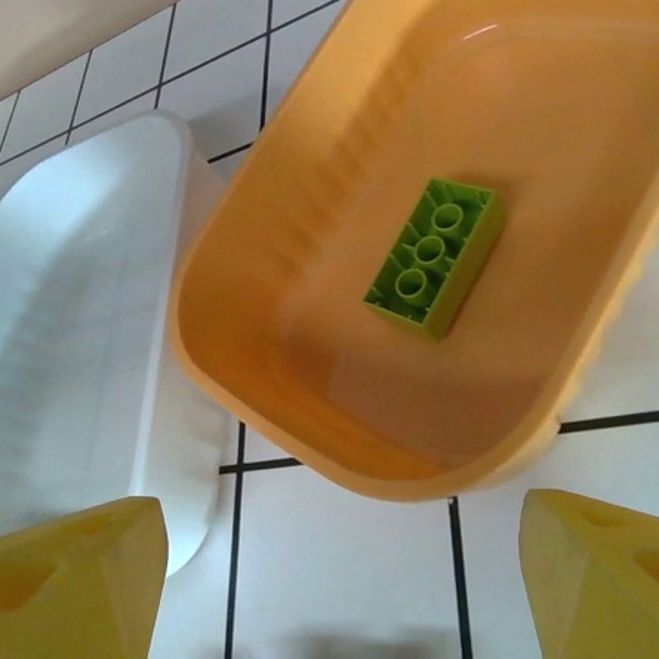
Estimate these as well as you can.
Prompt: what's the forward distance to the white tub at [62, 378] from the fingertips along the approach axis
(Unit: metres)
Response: 0.230 metres forward.

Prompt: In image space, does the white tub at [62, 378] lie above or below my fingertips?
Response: In the picture, the white tub at [62, 378] is above the fingertips.

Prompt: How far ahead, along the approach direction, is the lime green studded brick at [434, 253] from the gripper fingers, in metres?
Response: The lime green studded brick at [434, 253]: 0.162 metres.

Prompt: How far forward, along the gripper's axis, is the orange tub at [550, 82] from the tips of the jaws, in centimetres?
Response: It's 22.3 centimetres.

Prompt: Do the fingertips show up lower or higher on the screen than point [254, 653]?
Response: In the camera image, the fingertips appear higher than point [254, 653].

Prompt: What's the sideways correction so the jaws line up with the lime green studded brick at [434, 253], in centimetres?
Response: 4.2 centimetres right or so.

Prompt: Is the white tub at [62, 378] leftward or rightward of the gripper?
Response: Left, I think.

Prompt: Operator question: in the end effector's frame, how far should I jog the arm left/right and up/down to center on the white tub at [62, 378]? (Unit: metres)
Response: It's 0.163 metres left and 0.123 metres down.

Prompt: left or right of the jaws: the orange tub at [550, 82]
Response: Right, I think.

